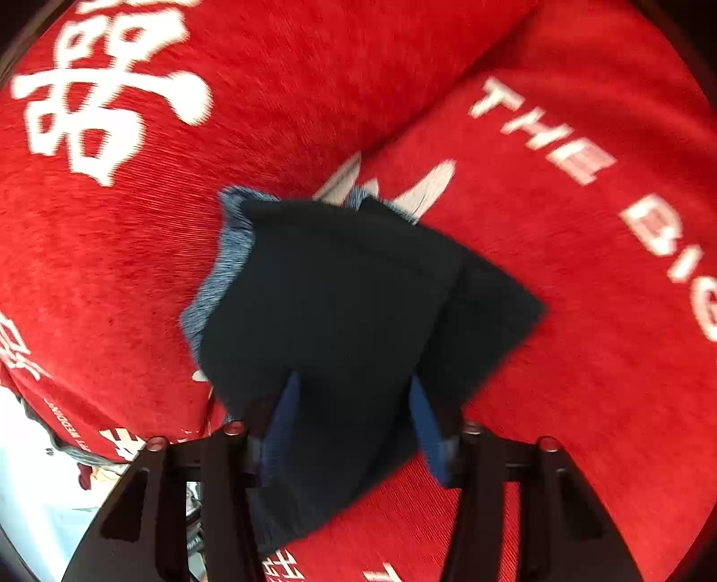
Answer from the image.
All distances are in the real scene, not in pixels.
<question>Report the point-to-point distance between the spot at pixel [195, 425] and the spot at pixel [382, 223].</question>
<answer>about 21.4 inches</answer>
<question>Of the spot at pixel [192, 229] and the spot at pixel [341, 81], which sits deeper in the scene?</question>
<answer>the spot at pixel [192, 229]</answer>
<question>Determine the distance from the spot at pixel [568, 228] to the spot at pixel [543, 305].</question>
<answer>about 1.4 inches</answer>
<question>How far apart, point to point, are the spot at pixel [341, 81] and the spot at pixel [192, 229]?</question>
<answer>about 5.4 inches</answer>
